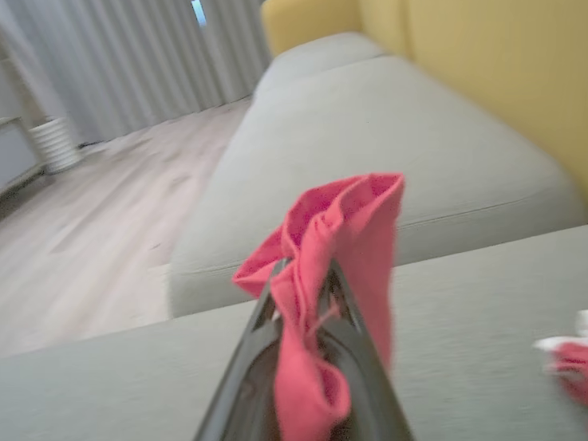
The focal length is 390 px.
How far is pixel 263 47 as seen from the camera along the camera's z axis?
3310mm

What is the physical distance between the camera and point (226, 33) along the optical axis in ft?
10.74

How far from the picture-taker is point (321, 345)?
0.08 m

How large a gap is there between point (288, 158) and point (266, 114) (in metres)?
0.40

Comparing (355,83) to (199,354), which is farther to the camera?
(355,83)

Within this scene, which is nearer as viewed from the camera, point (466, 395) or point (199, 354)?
point (466, 395)

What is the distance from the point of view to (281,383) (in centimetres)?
6.8

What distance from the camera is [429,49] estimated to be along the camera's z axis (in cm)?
111.2

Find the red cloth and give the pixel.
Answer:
(333, 238)

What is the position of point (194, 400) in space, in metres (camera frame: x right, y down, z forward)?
(-0.068, 0.123, 0.262)

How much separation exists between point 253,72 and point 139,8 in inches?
39.97

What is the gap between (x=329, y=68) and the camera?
55.62 inches

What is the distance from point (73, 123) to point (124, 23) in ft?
3.36

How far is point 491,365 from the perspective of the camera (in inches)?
8.74

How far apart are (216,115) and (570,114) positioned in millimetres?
2929

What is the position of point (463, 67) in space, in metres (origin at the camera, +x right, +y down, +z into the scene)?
(0.370, -0.334, 0.860)

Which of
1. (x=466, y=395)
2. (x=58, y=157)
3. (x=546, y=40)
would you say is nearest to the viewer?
(x=466, y=395)

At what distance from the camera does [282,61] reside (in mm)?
2069
